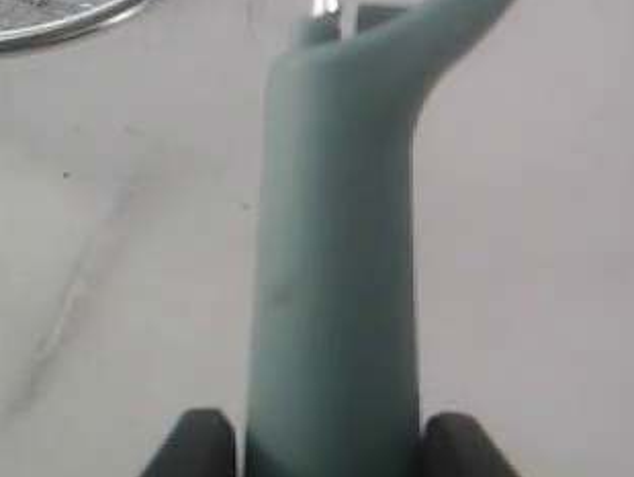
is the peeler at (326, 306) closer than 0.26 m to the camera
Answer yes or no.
yes
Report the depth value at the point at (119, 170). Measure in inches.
Approximately 12.9 in.
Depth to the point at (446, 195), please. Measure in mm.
316 mm.
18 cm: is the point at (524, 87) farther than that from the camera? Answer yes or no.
yes
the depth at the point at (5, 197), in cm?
Looks like 33.2 cm.
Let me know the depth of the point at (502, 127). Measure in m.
I'd say 0.318 m.
